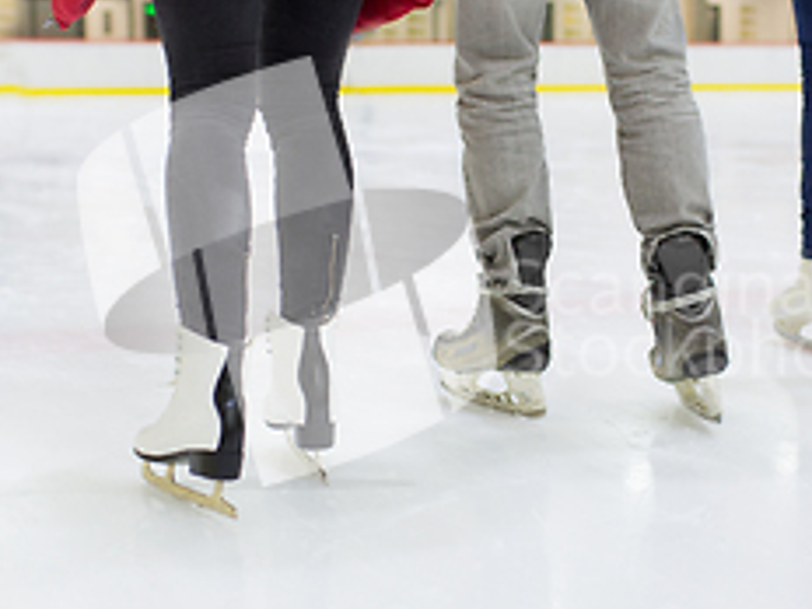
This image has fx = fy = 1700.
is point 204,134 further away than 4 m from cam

No.

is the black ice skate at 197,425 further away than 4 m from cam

No.

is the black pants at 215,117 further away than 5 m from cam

No.

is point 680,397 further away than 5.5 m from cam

No.

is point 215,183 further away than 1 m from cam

Yes.

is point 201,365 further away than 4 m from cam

No.

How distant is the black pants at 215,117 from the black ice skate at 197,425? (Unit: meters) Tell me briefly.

The black ice skate at 197,425 and the black pants at 215,117 are 0.45 m apart.

